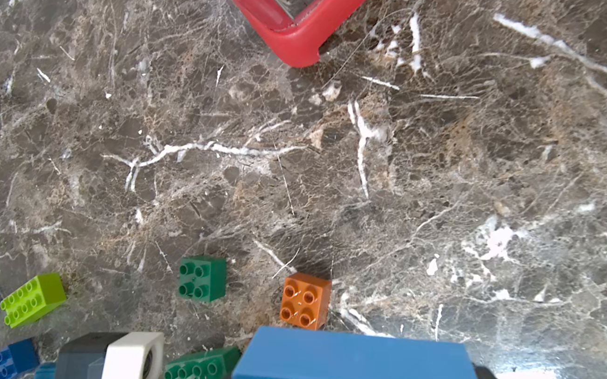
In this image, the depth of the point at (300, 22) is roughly 219 mm.
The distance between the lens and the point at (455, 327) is 205 mm.
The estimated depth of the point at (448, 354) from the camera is 82 mm.
